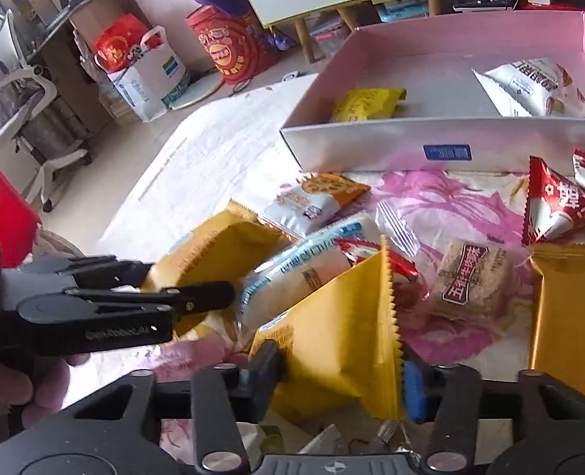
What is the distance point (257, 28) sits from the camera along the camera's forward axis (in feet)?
4.275

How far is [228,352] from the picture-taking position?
232 millimetres

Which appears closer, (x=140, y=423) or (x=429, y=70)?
(x=140, y=423)

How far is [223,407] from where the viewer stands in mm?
75

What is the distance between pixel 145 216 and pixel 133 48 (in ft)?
4.549

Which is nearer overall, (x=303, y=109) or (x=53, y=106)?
(x=303, y=109)

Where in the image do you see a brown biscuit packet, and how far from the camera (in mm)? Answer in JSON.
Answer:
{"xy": [470, 277], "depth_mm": 169}

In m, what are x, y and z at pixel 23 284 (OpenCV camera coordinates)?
(-0.161, 0.025, 0.185)

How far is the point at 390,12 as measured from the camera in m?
1.009

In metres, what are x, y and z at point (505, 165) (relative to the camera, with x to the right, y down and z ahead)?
(0.136, -0.049, 0.218)

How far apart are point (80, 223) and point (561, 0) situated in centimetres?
183.5

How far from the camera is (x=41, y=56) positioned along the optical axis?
5.369 feet

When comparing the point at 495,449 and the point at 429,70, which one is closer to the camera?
the point at 495,449

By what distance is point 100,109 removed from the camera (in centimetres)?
197.5

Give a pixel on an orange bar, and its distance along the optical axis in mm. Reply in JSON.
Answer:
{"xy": [566, 321], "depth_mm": 143}

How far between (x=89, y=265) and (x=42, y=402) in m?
0.113

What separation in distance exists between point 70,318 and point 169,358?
0.248ft

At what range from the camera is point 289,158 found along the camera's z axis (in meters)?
0.350

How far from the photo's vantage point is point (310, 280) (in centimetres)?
22.0
